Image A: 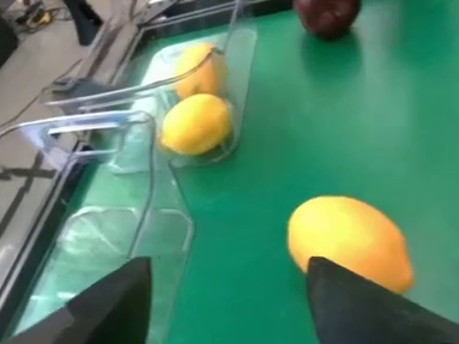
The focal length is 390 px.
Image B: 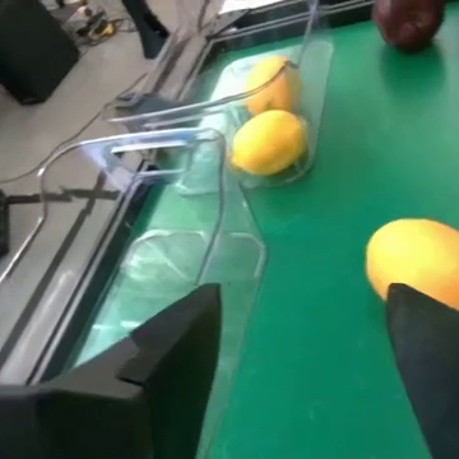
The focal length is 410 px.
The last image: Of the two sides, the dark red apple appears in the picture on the right.
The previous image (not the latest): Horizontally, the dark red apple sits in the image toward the right.
